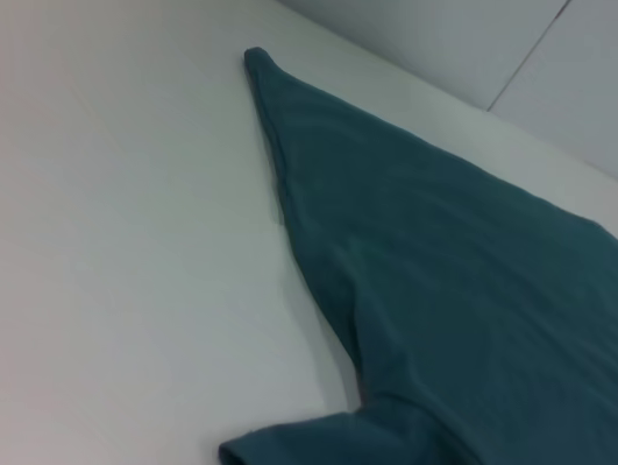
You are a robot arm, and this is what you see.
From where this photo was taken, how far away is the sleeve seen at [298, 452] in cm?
25.5 centimetres
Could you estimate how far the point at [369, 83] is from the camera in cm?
80.1 centimetres
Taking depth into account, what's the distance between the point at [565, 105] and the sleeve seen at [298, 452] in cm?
92.0 centimetres
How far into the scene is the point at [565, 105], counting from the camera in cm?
105.4 centimetres
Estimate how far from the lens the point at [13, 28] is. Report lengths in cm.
41.7 centimetres
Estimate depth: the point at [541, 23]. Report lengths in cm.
97.7 centimetres
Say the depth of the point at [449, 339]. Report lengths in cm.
38.2 centimetres
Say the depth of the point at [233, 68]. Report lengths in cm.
58.0 centimetres
